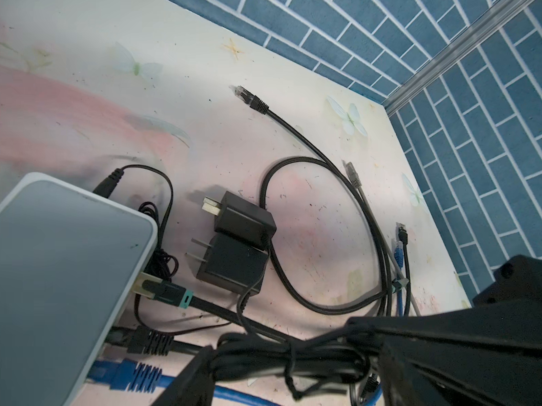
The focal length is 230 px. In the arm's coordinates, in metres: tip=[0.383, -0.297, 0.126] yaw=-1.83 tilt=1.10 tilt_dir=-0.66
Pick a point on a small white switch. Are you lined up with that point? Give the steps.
Small white switch: pixel (49, 280)
Where the gripper would land if it went straight down: (293, 354)
Gap right in the picture ≈ -0.094 m
Gap up in the picture ≈ 0.033 m
Picture right, in the arm's axes = (cos(yaw), sin(yaw)) = (cos(-1.83), sin(-1.83)) = (-0.256, -0.967)
Picture up, in the arm's axes = (-sin(yaw), cos(yaw)) = (0.967, -0.256)
Move = gap right · picture right + gap up · picture up = -0.094 · (-0.256, -0.967) + 0.033 · (0.967, -0.256) = (0.056, 0.082) m
Goal = tip + move = (0.383, -0.297) + (0.056, 0.082) = (0.439, -0.215) m
Distance to move = √(0.056² + 0.082²) = 0.099 m
Lined up (within 0.02 m)? 0.099 ≥ 0.02, so no
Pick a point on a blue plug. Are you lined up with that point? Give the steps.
Blue plug: pixel (131, 376)
Where the gripper would land if it went straight down: (293, 354)
Gap right in the picture ≈ -0.046 m
Gap up in the picture ≈ -0.009 m
Picture right, in the arm's axes = (cos(yaw), sin(yaw)) = (cos(-1.83), sin(-1.83)) = (-0.256, -0.967)
Picture up, in the arm's axes = (-sin(yaw), cos(yaw)) = (0.967, -0.256)
Move = gap right · picture right + gap up · picture up = -0.046 · (-0.256, -0.967) + (-0.009) · (0.967, -0.256) = (0.003, 0.047) m
Goal = tip + move = (0.383, -0.297) + (0.003, 0.047) = (0.386, -0.250) m
Distance to move = √(0.003² + 0.047²) = 0.047 m
Lined up (within 0.02 m)? 0.047 ≥ 0.02, so no
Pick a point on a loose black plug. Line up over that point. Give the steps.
Loose black plug: pixel (250, 98)
Where the gripper would land if it went straight down: (293, 354)
Gap right in the picture ≈ 0.006 m (as if seen from straight overhead; perspective puts the point's pixel left of the landing spot)
Gap up in the picture ≈ 0.275 m
Picture right, in the arm's axes = (cos(yaw), sin(yaw)) = (cos(-1.83), sin(-1.83)) = (-0.256, -0.967)
Picture up, in the arm's axes = (-sin(yaw), cos(yaw)) = (0.967, -0.256)
Move = gap right · picture right + gap up · picture up = 0.006 · (-0.256, -0.967) + 0.275 · (0.967, -0.256) = (0.264, -0.076) m
Goal = tip + move = (0.383, -0.297) + (0.264, -0.076) = (0.647, -0.373) m
Distance to move = √(0.264² + (-0.076)²) = 0.275 m
Already lined up (within 0.02 m)? 0.275 ≥ 0.02, so no
